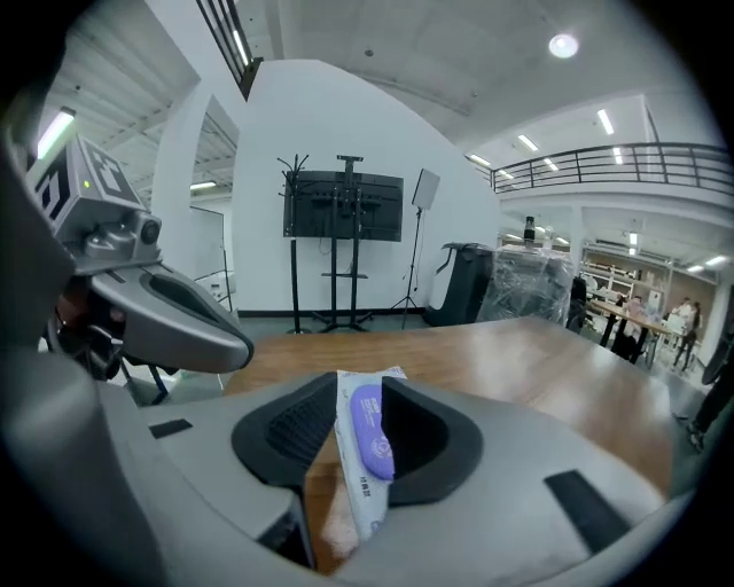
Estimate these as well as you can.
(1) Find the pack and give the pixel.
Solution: 368,431
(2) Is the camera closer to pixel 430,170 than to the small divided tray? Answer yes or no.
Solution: This photo doesn't show any small divided tray.
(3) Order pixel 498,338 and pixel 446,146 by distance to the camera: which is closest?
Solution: Pixel 498,338
